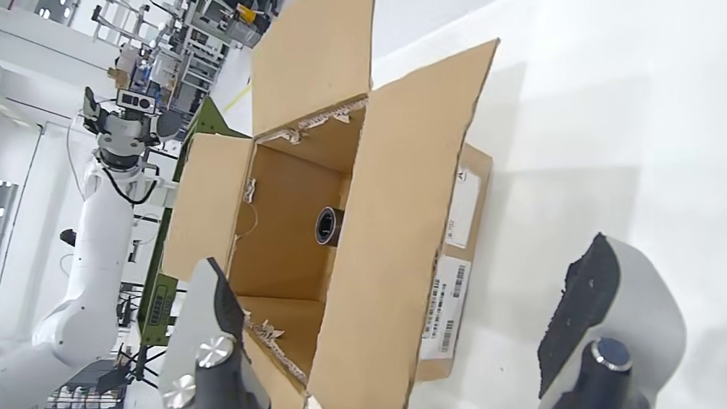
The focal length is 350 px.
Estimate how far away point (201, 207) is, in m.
0.504
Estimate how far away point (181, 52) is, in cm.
470.3
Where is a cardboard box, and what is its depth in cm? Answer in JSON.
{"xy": [340, 317], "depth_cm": 22.8}
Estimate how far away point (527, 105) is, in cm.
34.0
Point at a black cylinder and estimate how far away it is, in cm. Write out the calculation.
Position in the image: (330, 220)
Endpoints: (324, 245), (333, 208)
Apparent size = √((333 - 324)² + (245 - 208)²) = 38 px
Real size ≈ 4.9 cm
Distance from the camera = focal length × real size / apparent size = 350 × 4.9 / 38 = 45.1 cm
